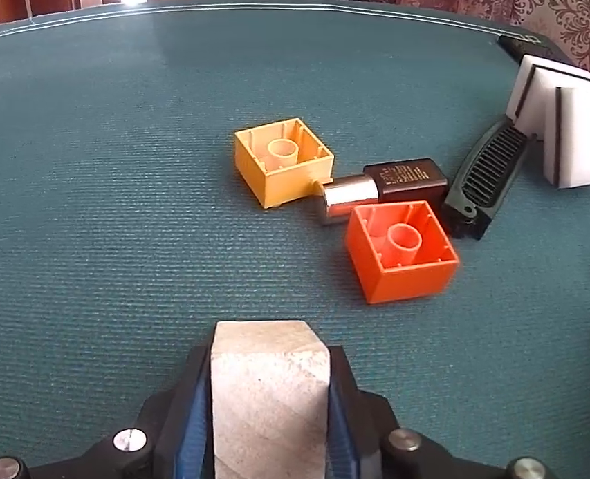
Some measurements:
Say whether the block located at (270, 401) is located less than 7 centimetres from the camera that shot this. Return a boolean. false
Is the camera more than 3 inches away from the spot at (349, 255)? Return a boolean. true
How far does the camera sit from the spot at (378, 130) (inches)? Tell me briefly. The spot at (378, 130) appears at a camera distance of 8.9 inches.
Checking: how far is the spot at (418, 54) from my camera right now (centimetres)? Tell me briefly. Measured from the camera, the spot at (418, 54) is 32.3 centimetres away.
